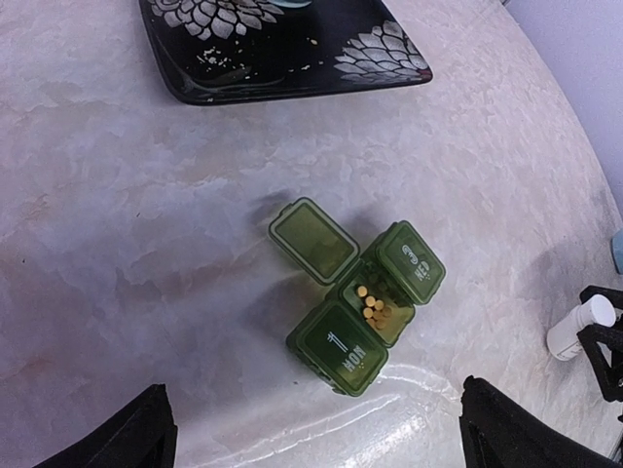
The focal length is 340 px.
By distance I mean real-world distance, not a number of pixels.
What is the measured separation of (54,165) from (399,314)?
194mm

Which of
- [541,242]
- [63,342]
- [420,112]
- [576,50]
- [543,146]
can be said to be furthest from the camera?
[576,50]

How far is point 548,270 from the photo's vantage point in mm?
262

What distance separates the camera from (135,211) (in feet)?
0.491

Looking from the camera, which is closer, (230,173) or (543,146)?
(230,173)

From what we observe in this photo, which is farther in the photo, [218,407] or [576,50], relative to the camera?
[576,50]

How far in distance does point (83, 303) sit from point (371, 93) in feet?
0.734

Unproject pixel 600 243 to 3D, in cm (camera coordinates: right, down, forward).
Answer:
(37.0, 1.1, 33.5)

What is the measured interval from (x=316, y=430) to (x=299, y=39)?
9.39 inches

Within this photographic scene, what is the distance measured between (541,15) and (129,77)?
718 millimetres

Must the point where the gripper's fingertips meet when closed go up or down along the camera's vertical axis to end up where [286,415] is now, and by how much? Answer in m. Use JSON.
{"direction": "down", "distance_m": 0.035}

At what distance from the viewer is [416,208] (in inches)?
8.49

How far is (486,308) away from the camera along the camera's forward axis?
216 millimetres

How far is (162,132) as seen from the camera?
0.166 metres

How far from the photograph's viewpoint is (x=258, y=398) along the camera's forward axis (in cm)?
14.6

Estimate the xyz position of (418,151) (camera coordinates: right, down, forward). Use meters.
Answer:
(0.075, -0.059, 0.233)

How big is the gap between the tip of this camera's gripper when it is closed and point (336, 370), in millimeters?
47

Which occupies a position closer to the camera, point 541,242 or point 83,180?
point 83,180

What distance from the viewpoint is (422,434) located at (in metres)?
0.171

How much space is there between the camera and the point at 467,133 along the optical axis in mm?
267

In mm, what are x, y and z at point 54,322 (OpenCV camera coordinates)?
(-116, 39, 120)

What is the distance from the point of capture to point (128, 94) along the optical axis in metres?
0.164

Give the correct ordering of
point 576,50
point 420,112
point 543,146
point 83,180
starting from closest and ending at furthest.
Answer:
point 83,180 < point 420,112 < point 543,146 < point 576,50

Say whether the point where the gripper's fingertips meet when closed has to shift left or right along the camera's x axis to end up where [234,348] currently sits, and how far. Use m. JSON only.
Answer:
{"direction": "left", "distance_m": 0.037}

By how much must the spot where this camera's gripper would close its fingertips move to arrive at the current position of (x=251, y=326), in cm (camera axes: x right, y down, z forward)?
(-3.0, -0.8, 6.1)

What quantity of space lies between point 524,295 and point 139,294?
26.7 cm

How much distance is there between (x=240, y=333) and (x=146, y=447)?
7.9 cm
